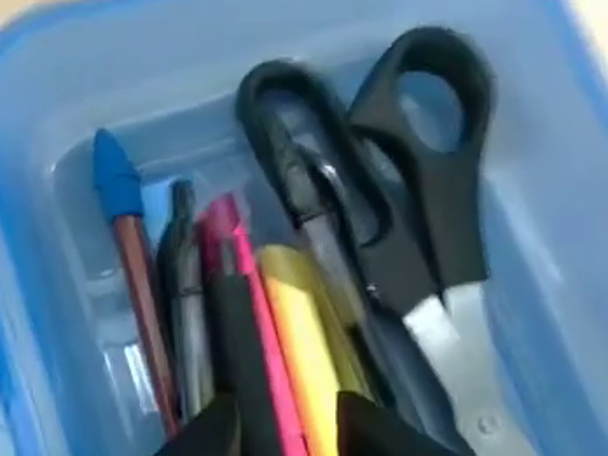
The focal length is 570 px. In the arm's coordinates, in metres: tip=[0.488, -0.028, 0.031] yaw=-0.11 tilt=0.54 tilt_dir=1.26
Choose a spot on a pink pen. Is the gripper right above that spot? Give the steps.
Pink pen: pixel (294, 425)
Spot straight below the gripper: (267, 412)
Offset right in the picture: about 0.006 m
Offset up in the picture: about -0.003 m
Picture right, in the arm's axes = (cos(yaw), sin(yaw)) = (cos(-0.11), sin(-0.11)) = (0.994, -0.110)
Picture up, in the arm's axes = (-sin(yaw), cos(yaw)) = (0.110, 0.994)
Move = offset right * picture right + offset up * picture up = 0.006 * (0.994, -0.110) + (-0.003) * (0.110, 0.994) = (0.006, -0.004) m
Target = tip + move = (0.488, -0.028) + (0.006, -0.004) = (0.494, -0.032) m
Length of the move = sqrt(0.006^2 + (-0.004)^2) = 0.007 m
Lined up (within 0.02 m)? 0.007 < 0.02, so yes
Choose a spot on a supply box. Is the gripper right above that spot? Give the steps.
Supply box: pixel (573, 306)
Spot straight below the gripper: (267, 412)
Offset right in the picture: about 0.085 m
Offset up in the picture: about 0.026 m
Picture right, in the arm's axes = (cos(yaw), sin(yaw)) = (cos(-0.11), sin(-0.11)) = (0.994, -0.110)
Picture up, in the arm's axes = (-sin(yaw), cos(yaw)) = (0.110, 0.994)
Move = offset right * picture right + offset up * picture up = 0.085 * (0.994, -0.110) + 0.026 * (0.110, 0.994) = (0.087, 0.016) m
Target = tip + move = (0.488, -0.028) + (0.087, 0.016) = (0.575, -0.012) m
Length of the move = sqrt(0.087^2 + 0.016^2) = 0.088 m
Lined up (within 0.02 m)? 0.088 >= 0.02, so no
